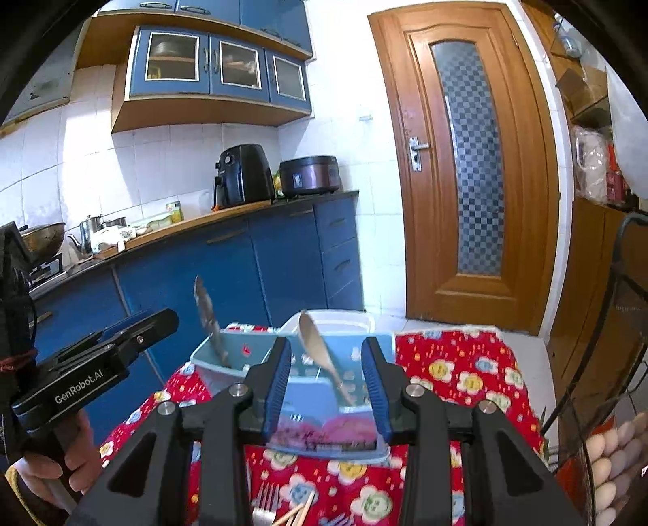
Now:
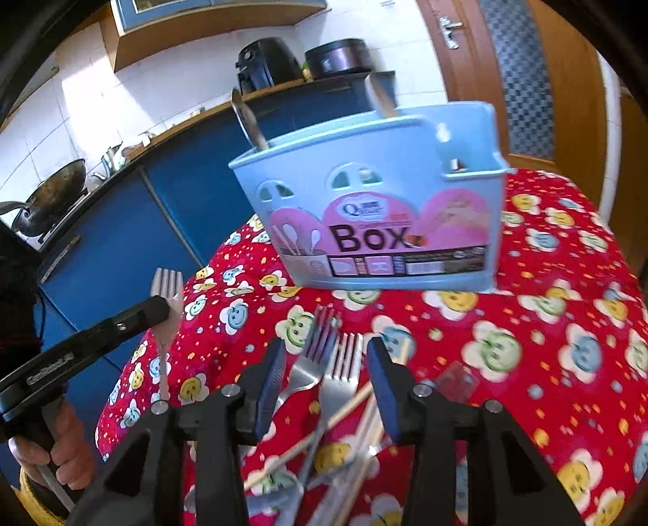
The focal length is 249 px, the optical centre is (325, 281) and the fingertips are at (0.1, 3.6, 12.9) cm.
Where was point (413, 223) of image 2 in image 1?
[318, 429]
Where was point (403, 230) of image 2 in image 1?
[312, 431]
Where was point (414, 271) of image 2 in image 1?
[321, 450]
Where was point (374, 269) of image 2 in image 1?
[293, 445]
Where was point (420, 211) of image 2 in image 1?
[323, 424]
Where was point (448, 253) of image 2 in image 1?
[345, 442]
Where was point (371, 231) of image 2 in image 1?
[290, 429]
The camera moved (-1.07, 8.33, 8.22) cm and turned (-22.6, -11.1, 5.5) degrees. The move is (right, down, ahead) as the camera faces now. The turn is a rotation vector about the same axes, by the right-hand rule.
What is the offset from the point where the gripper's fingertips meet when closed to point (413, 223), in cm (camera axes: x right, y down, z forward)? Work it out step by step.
Match in image 1: (318, 429)
Lens distortion: too large to triangulate
Estimated depth ~ 14.7 cm
Right of the camera ~ 5.6 cm
Down from the camera ~ -3.6 cm
Offset = (right, down, depth) - fingertips = (5.6, -3.6, 14.7) - (0.1, 3.6, 12.9) = (5.5, -7.2, 1.8) cm
Would closing now pinch that exact spot? no
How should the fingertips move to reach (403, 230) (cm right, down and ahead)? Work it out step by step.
Match in image 1: (312, 431)
Lens distortion: too large to triangulate
Estimated depth ~ 15.2 cm
Right of the camera ~ 5.1 cm
Down from the camera ~ -3.3 cm
Offset = (right, down, depth) - fingertips = (5.1, -3.3, 15.2) - (0.1, 3.6, 12.9) = (5.0, -6.9, 2.3) cm
Would closing now pinch that exact spot? no
